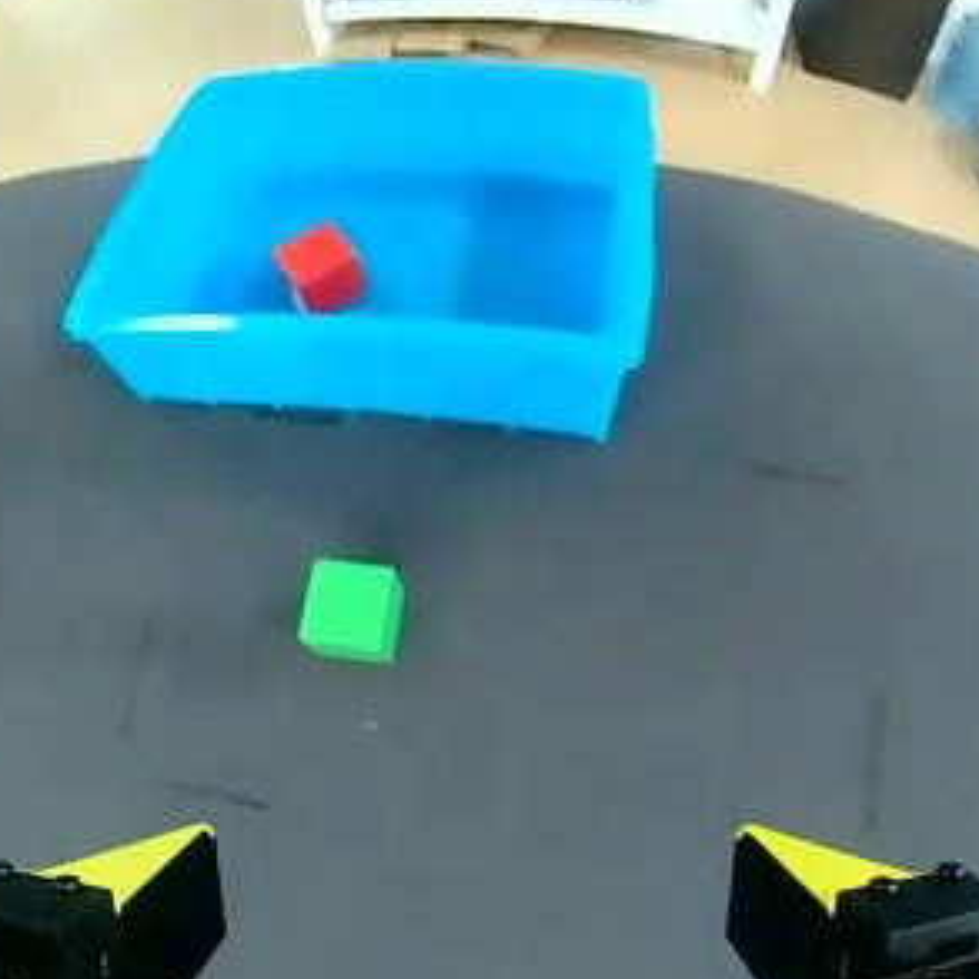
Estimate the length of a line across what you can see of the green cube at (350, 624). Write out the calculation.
Real size ≈ 3.6 cm
Endpoints: (344, 661), (361, 559)
Apparent size = sqrt((361 - 344)^2 + (661 - 559)^2) = 103 px
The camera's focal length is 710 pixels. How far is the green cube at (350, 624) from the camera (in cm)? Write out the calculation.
Distance from the camera = focal length * real size / apparent size = 710 * 3.6 / 103 = 24.8 cm
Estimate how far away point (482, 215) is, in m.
0.317
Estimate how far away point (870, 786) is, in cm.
24.7
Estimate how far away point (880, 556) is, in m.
0.271
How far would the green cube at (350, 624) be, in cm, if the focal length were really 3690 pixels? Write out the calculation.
Distance from the camera = focal length * real size / apparent size = 3690 * 3.6 / 103 = 129.0 cm
